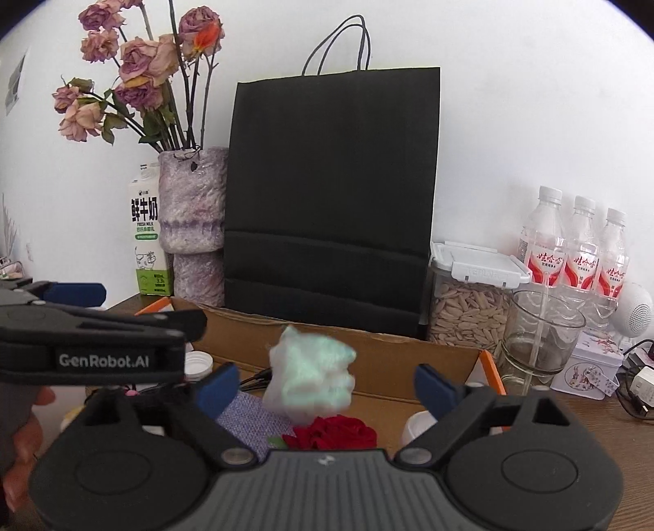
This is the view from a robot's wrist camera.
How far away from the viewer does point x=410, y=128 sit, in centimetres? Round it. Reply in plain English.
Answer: The camera is separated from point x=410, y=128 by 26 centimetres.
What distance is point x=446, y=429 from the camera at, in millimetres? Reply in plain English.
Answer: The distance between the lens and point x=446, y=429 is 65 millimetres.
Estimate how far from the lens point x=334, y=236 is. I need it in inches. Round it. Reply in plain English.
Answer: The camera is separated from point x=334, y=236 by 13 inches.
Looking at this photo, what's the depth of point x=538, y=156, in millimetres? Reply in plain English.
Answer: In camera coordinates, point x=538, y=156 has a depth of 309 millimetres.
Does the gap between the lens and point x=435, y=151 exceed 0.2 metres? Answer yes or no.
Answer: Yes.
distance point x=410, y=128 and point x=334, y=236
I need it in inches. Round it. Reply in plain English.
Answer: The actual distance between point x=410, y=128 and point x=334, y=236 is close to 6 inches.
